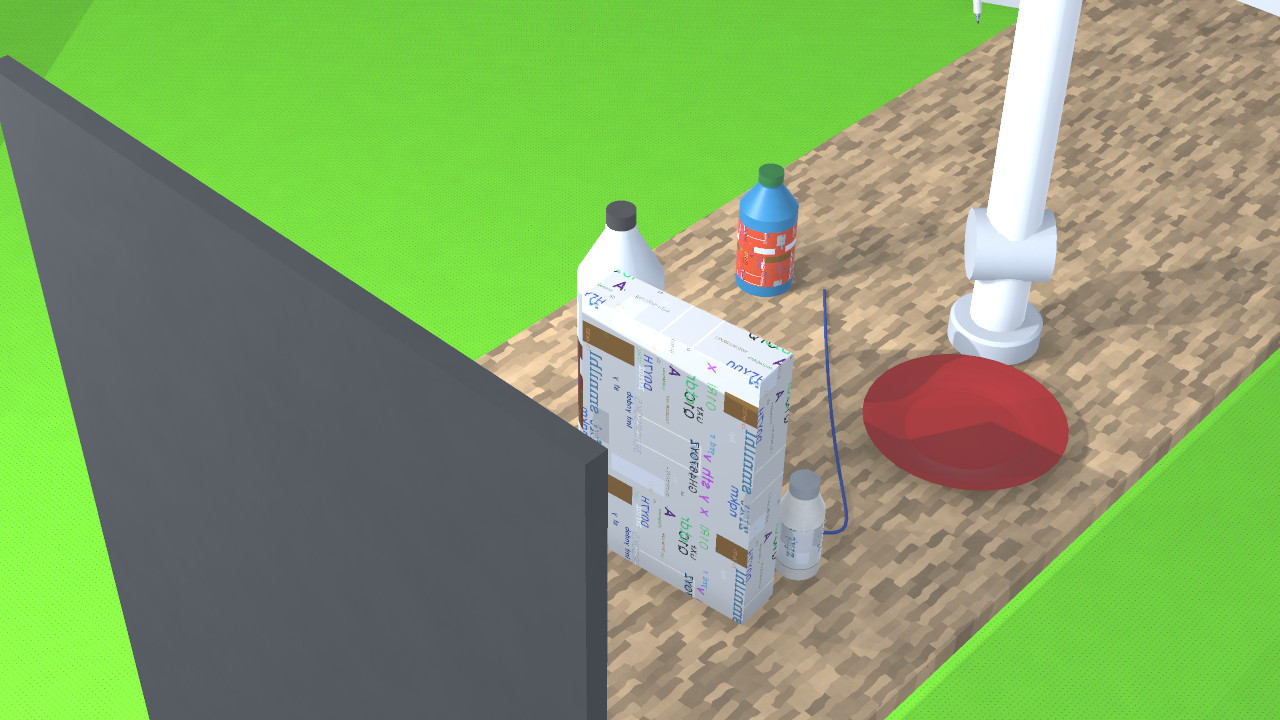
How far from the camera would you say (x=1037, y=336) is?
206.9 centimetres

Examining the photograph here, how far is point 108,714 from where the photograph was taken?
2806mm

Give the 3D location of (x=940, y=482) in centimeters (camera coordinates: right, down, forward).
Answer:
(31.5, 12.9, 189.9)

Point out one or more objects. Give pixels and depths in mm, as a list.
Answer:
- box (687, 440): 1671 mm
- bottle (800, 527): 1766 mm

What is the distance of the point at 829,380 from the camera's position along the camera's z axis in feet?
6.713

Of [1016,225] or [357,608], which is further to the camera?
[1016,225]

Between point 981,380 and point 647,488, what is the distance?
488 mm

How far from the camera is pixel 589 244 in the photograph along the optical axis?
3.767 m

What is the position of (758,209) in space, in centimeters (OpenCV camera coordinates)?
(13.7, -17.5, 209.9)

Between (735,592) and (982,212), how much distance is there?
54.7 cm

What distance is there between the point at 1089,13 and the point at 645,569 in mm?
1330

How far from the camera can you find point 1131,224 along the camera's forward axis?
2294 millimetres

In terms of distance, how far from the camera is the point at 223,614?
163.7cm

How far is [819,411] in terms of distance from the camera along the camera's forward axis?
201.0 cm

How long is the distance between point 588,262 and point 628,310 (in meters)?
0.168

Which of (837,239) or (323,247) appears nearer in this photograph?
(837,239)

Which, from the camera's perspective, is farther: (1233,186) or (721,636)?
(1233,186)

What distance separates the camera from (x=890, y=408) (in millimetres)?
2000
